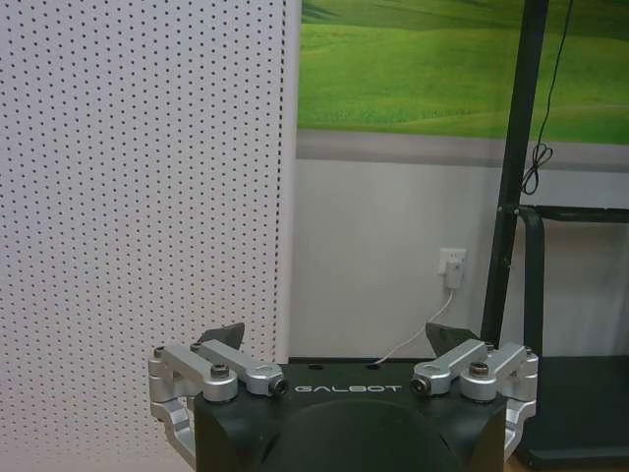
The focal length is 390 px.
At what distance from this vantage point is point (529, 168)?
3.814 ft

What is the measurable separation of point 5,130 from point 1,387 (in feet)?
1.387

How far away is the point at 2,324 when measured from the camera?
0.623 meters

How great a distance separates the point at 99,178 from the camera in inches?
23.26

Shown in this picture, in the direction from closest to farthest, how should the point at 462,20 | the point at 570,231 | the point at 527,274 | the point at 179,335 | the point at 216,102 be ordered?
1. the point at 216,102
2. the point at 179,335
3. the point at 527,274
4. the point at 462,20
5. the point at 570,231

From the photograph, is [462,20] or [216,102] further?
[462,20]

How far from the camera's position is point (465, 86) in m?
1.111

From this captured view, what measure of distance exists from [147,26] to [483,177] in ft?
3.186

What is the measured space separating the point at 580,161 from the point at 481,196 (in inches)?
12.74

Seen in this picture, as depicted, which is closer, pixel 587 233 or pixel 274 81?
pixel 274 81

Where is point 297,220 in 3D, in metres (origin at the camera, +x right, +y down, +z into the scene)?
(-0.056, -0.060, 1.127)

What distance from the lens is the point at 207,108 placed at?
1.916 ft

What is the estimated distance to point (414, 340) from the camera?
4.100ft

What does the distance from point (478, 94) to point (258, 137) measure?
2.648 feet

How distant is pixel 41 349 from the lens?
63.6 cm

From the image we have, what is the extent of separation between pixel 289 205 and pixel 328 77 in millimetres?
612

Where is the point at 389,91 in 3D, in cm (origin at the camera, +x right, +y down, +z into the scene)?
(20.8, -42.6, 110.0)

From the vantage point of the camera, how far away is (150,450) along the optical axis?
68.8 centimetres

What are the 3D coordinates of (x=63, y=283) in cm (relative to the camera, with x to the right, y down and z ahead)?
(-40.7, 6.8, 61.7)

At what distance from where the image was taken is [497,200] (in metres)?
1.180

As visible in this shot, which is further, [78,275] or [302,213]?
[302,213]

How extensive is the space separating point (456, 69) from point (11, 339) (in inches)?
47.59

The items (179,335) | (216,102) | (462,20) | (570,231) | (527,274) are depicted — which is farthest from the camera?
(570,231)
